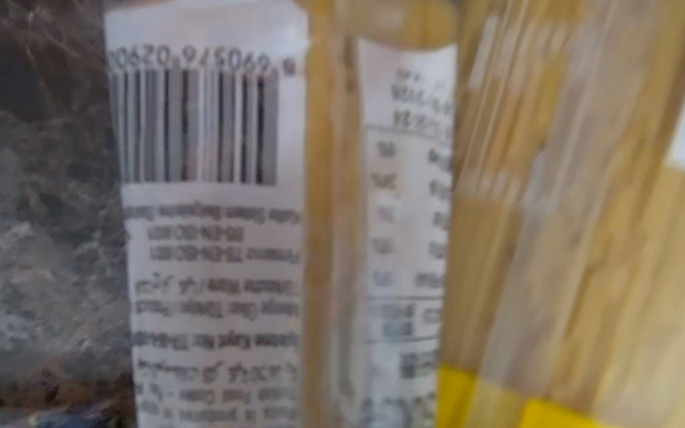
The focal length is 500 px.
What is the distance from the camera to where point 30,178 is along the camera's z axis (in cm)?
13.0

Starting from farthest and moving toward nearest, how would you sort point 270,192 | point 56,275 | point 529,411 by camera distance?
point 56,275 → point 529,411 → point 270,192

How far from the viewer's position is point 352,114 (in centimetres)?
8.1

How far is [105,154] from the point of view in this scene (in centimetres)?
13.1

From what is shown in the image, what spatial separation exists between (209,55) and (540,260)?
70mm

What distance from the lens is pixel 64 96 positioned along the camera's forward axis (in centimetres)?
13.1

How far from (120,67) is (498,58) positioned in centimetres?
7.0

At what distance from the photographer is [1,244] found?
0.130 metres

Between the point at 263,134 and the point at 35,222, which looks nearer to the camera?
the point at 263,134

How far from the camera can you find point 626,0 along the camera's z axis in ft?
0.329

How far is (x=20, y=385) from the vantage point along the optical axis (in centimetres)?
12.9

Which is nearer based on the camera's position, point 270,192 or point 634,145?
point 270,192

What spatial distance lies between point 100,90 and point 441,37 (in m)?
0.088

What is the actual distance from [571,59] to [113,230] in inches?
4.41

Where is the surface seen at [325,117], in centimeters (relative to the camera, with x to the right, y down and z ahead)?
(-0.3, -1.3, 7.8)

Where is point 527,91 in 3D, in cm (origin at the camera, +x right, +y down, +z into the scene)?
(3.5, -2.1, 10.2)

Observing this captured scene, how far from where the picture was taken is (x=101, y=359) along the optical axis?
0.129 meters

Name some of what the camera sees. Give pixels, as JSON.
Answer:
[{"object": "slim blue-ended pack", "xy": [219, 321]}]
